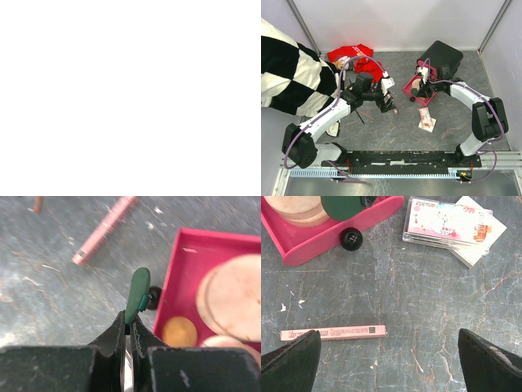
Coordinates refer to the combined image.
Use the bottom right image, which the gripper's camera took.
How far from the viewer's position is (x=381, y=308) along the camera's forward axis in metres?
0.323

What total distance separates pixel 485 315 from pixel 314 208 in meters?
0.270

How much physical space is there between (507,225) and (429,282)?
150 millimetres

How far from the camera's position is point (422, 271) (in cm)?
33.7

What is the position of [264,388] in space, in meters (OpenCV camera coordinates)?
(-0.044, 0.033, 0.081)

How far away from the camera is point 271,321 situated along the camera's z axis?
31.3 cm

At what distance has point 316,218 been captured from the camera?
32.4 centimetres

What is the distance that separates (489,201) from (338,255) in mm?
240

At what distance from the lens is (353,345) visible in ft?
1.018

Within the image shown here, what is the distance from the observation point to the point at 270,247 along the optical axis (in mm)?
336

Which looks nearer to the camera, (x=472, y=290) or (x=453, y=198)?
(x=472, y=290)

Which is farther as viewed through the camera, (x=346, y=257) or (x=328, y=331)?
(x=346, y=257)

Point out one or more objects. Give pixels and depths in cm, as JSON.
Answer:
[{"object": "red-patterned packet", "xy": [446, 221], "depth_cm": 32.3}, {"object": "pink stick", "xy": [333, 333], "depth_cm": 29.2}, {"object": "white card", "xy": [497, 229], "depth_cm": 33.9}]

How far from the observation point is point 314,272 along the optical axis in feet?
1.084

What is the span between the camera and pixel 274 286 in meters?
0.324

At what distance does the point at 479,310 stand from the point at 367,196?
0.681ft

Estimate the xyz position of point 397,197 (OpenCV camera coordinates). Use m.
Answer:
(0.008, -0.124, 0.312)

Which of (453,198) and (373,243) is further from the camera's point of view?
(453,198)
